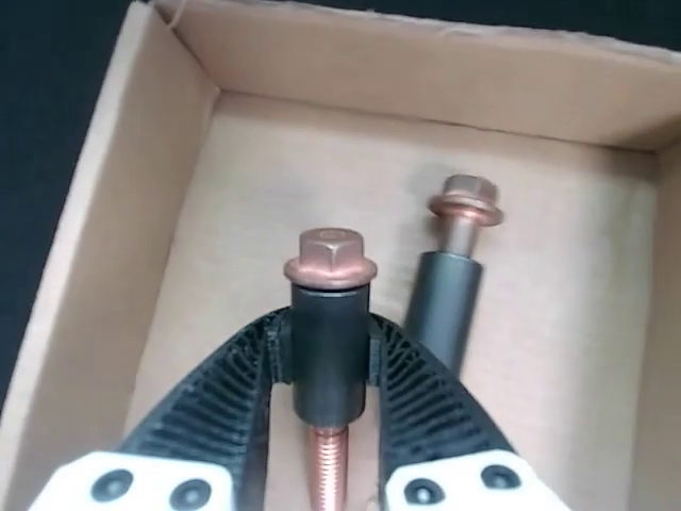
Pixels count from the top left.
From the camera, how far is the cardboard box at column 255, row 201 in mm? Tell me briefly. The distance from the camera to the cardboard box at column 255, row 201 is 161 millimetres.
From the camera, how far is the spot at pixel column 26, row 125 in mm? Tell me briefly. The distance from the camera to the spot at pixel column 26, row 125 is 177 millimetres.
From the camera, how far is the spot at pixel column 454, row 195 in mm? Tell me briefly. The distance from the camera to the spot at pixel column 454, row 195 is 134 millimetres.
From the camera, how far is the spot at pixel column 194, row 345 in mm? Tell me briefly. The distance from the camera to the spot at pixel column 194, row 345 is 156 millimetres.
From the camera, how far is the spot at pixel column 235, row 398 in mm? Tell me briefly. The distance from the camera to the spot at pixel column 235, row 398 is 96 millimetres.
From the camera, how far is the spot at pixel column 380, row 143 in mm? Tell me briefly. The distance from the camera to the spot at pixel column 380, row 143 is 159 millimetres.
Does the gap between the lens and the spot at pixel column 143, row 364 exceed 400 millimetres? no
